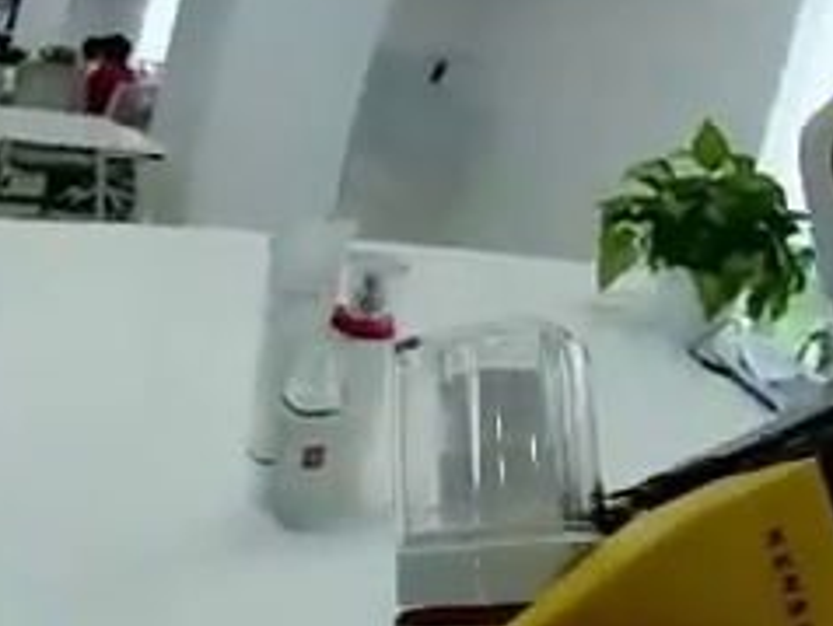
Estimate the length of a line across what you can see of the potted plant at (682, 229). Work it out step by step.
Actual size ≈ 38.2 cm
Opposite edges: (627, 178), (780, 318)
Size in the image = √((780 − 627)² + (318 − 178)²) = 207 px
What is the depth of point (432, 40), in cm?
352.7
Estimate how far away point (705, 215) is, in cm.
112.1
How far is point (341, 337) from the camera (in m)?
0.45
